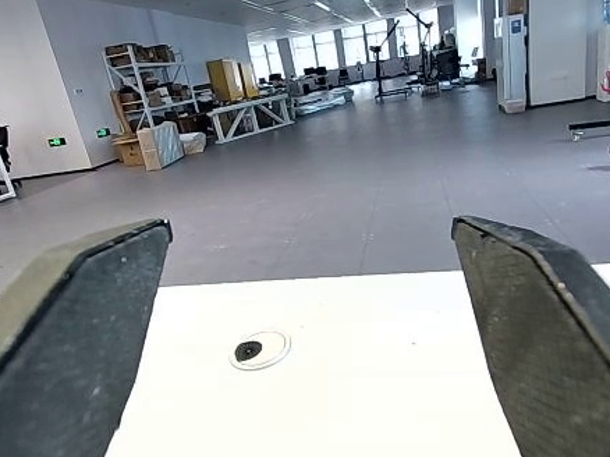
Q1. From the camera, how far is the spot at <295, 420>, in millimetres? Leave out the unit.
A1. 318

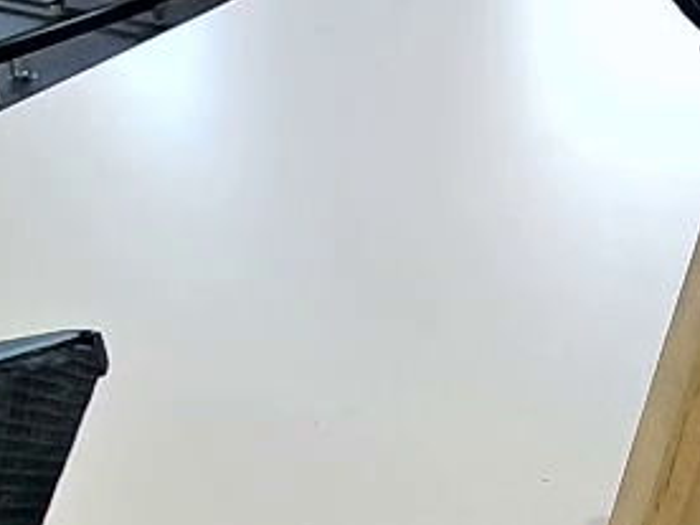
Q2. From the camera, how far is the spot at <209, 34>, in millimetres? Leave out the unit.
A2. 663

